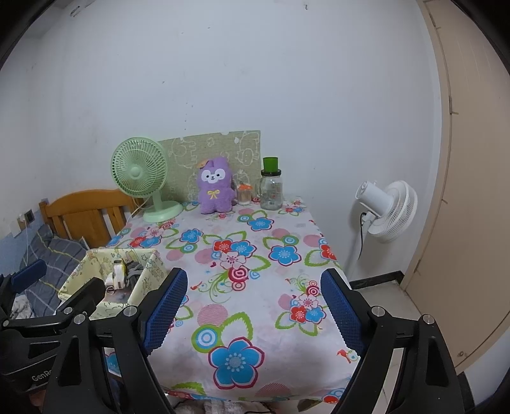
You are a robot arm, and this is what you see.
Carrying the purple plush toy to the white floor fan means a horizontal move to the right in the frame.
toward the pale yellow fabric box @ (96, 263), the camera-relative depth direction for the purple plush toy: closer
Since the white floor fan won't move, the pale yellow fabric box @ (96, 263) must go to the right in the image to meet it.
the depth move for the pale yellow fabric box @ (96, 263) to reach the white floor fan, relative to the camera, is farther
